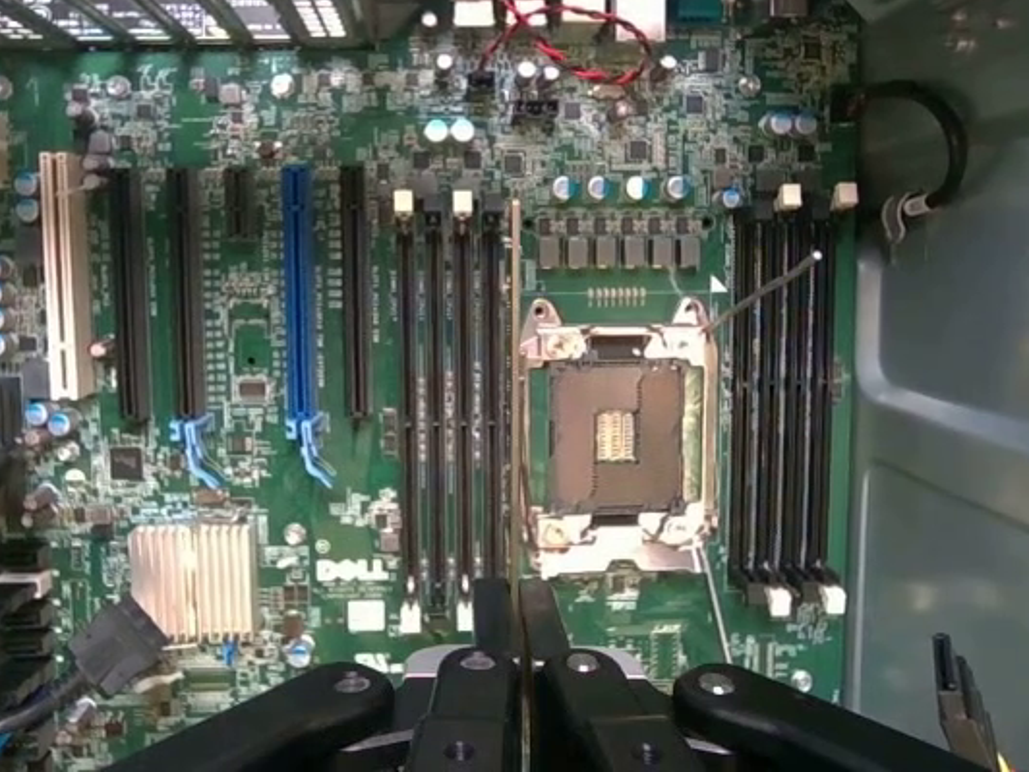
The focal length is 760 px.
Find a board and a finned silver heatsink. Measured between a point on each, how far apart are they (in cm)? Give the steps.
Board: pixel (207, 113), depth ≈ 27.5 cm
Finned silver heatsink: pixel (194, 569), depth ≈ 27.9 cm
Difference in the image plane ≈ 16.7 cm
Depth difference = 27.9 - 27.5 = 0.4 cm
Distance = sqrt(difference in the image plane^2 + depth difference^2) = sqrt(16.7^2 + 0.4^2) = 16.7 cm
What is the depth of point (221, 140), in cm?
27.6
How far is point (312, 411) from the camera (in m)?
0.277
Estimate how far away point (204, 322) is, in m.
0.280
